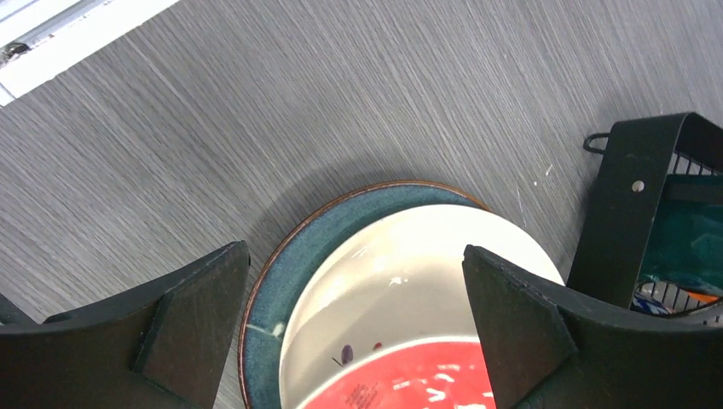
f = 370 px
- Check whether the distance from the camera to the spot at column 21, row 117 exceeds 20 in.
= No
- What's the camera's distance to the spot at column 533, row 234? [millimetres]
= 307
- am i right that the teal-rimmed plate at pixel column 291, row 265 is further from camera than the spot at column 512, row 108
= No
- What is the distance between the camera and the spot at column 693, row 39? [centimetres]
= 35.0
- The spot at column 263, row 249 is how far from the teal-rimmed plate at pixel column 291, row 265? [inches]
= 1.1
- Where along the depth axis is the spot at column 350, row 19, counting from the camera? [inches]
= 9.4
